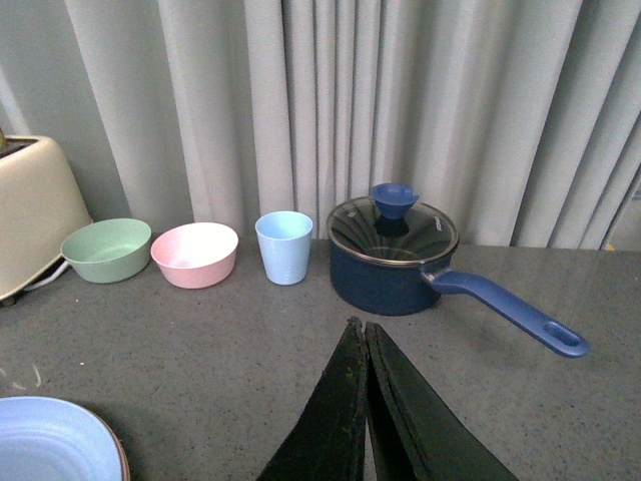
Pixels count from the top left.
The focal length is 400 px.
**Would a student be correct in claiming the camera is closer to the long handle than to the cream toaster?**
Yes.

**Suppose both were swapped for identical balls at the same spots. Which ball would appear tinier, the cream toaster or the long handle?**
The cream toaster.

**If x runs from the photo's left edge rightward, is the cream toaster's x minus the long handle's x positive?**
No.

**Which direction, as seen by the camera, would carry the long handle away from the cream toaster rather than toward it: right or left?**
Right.

